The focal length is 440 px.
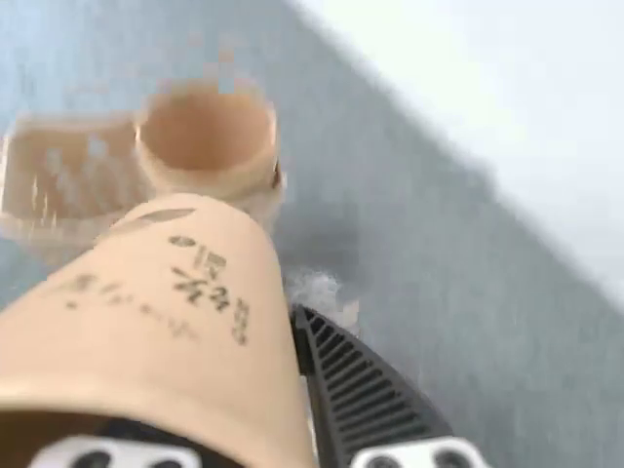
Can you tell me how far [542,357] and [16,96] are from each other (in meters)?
0.565

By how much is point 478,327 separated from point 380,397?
35.0 centimetres

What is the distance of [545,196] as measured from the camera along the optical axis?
461 millimetres

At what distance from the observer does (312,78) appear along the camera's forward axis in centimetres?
50.3

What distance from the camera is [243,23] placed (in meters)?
0.520

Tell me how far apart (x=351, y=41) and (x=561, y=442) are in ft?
1.503

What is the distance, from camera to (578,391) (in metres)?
0.394

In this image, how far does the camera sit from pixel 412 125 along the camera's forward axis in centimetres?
49.7

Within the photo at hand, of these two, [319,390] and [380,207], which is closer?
[319,390]

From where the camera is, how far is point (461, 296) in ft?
1.379

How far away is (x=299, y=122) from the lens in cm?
47.5

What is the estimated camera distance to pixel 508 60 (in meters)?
0.404

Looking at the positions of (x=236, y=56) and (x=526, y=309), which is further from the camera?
(x=236, y=56)

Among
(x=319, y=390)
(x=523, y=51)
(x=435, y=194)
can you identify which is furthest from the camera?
(x=435, y=194)

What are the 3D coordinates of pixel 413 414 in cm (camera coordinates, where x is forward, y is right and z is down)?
(8.6, 1.8, 3.5)

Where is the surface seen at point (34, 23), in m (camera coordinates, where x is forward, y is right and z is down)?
(0.476, -0.312, -0.230)

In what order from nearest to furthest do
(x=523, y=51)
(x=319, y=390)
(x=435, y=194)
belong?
(x=319, y=390) < (x=523, y=51) < (x=435, y=194)

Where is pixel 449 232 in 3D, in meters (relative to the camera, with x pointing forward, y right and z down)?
(0.447, 0.131, -0.002)

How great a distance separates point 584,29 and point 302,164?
0.268 meters

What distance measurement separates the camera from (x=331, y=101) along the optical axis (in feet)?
1.618

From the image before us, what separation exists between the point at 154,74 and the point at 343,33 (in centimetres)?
21.9

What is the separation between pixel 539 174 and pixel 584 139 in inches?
2.22
